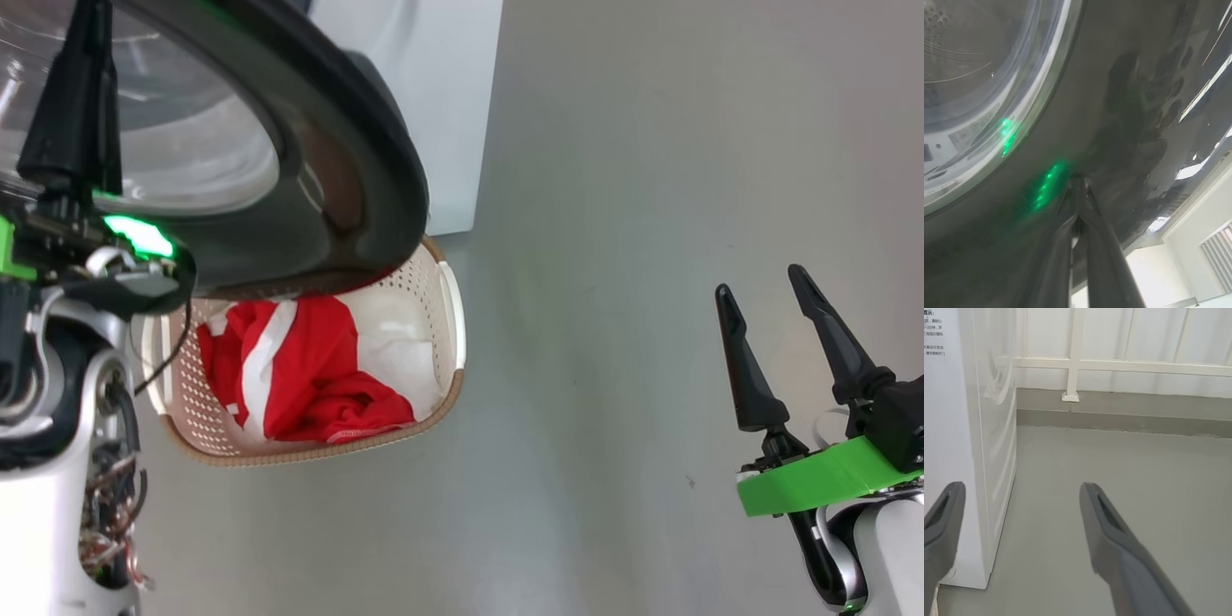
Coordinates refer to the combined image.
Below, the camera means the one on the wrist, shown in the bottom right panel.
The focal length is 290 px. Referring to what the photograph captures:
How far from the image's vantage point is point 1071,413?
3.906ft

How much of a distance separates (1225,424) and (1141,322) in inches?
20.34

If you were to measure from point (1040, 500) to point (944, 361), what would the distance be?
557mm

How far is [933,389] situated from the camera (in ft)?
1.034

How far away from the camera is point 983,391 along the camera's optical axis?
39.7cm

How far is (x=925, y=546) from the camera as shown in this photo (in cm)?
7.1

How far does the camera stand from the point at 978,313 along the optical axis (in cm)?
34.6

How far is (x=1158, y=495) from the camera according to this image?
35.65 inches

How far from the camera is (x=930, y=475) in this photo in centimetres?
37.8

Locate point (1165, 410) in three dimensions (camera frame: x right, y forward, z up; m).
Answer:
(0.345, 1.273, 0.206)

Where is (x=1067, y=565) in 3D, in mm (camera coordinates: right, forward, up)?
(-23, 633, -227)

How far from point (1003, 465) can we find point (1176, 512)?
0.493 metres

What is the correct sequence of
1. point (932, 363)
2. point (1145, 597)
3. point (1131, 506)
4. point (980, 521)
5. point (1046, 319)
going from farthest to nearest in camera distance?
point (1046, 319) → point (1131, 506) → point (980, 521) → point (932, 363) → point (1145, 597)

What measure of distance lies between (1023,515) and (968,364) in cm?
49.5

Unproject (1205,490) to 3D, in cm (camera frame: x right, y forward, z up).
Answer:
(37.0, 95.4, -8.6)

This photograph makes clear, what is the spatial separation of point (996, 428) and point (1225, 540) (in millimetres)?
614

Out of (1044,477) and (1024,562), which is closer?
(1024,562)

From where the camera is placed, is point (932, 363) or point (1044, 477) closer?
point (932, 363)

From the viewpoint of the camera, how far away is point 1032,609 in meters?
0.532

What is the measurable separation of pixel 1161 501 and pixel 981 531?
0.576 m

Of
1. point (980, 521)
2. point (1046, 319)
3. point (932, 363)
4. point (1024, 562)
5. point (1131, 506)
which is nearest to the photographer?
point (932, 363)

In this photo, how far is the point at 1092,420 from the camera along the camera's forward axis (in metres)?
1.215

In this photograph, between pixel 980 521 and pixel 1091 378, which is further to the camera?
pixel 1091 378
